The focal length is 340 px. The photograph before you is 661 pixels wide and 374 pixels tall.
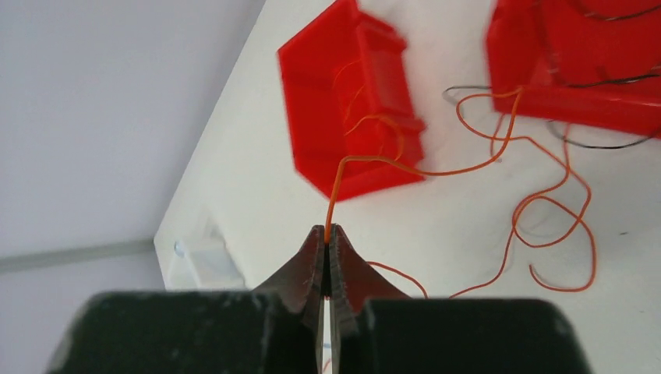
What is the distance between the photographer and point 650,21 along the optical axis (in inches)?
8.40

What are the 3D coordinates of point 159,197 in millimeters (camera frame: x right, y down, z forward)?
(-420, 27, 849)

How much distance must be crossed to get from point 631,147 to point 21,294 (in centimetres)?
108.9

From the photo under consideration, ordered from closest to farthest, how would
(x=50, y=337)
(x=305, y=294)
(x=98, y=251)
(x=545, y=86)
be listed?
(x=305, y=294) < (x=545, y=86) < (x=50, y=337) < (x=98, y=251)

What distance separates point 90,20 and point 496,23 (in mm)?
528

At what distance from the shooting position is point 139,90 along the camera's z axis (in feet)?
1.940

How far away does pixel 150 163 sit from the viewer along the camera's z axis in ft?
2.436

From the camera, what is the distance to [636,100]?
0.620 feet

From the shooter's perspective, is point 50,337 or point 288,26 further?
point 50,337

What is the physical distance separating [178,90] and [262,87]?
0.624 ft

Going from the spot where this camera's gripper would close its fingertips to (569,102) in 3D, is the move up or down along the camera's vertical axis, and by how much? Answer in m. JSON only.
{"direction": "up", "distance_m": 0.072}

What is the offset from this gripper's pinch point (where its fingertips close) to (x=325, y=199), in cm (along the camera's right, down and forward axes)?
(0.1, -0.2, 29.3)

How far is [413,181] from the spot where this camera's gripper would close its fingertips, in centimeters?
18.8

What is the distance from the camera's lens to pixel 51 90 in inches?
20.75

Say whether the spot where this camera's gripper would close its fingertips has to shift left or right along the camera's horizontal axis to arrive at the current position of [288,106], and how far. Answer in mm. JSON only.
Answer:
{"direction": "left", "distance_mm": 40}

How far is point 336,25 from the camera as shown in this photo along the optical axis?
331 mm

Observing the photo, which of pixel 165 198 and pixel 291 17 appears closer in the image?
pixel 291 17

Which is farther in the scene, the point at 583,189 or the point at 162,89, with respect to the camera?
the point at 162,89

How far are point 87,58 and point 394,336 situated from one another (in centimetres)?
64.2

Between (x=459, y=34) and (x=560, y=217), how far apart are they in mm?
183

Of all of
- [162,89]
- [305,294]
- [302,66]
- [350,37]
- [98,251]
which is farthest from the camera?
[98,251]

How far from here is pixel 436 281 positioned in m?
0.330

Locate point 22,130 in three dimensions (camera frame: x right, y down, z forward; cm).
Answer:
(-50.2, -9.3, 56.0)

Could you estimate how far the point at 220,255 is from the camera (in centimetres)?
62.1

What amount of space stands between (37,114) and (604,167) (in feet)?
2.452

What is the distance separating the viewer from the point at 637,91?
0.215m

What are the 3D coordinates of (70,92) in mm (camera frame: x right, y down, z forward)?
(-410, -151, 541)
